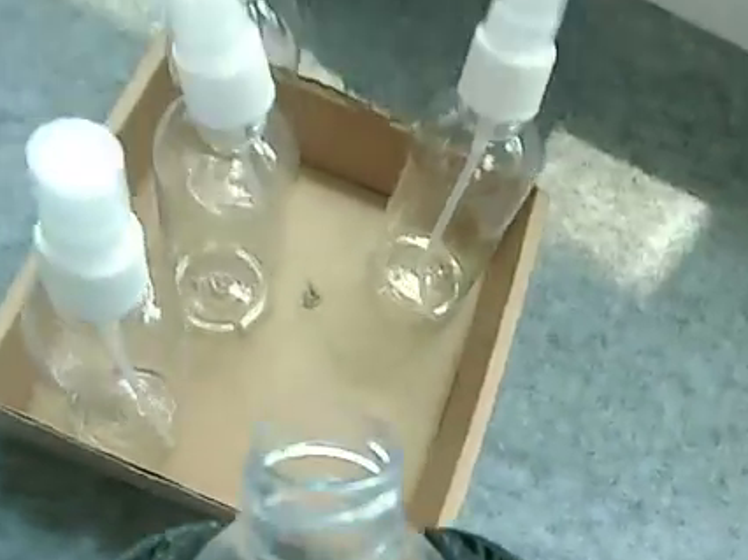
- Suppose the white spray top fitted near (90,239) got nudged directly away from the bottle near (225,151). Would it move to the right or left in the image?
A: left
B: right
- A
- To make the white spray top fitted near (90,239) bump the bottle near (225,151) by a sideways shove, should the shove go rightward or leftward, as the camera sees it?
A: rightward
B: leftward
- A
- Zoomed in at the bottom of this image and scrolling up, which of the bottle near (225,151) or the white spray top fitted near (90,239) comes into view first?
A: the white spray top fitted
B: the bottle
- A
